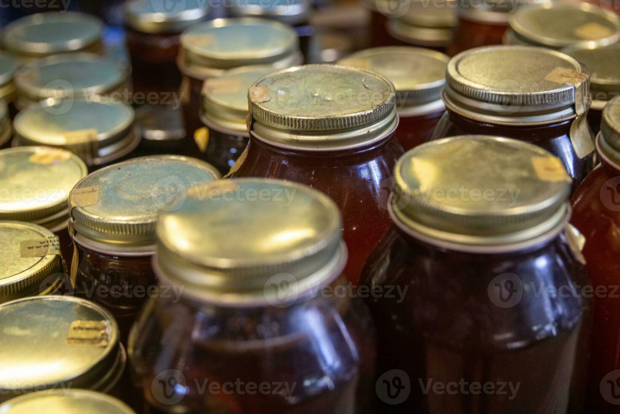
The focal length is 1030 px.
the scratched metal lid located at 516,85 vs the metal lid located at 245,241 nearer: the metal lid
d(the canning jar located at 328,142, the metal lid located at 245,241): 9.7 centimeters
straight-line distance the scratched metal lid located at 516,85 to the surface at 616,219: 8.5 centimeters
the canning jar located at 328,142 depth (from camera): 47.8 centimeters
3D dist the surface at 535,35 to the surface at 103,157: 28.0 centimeters
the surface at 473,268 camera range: 42.5 centimeters
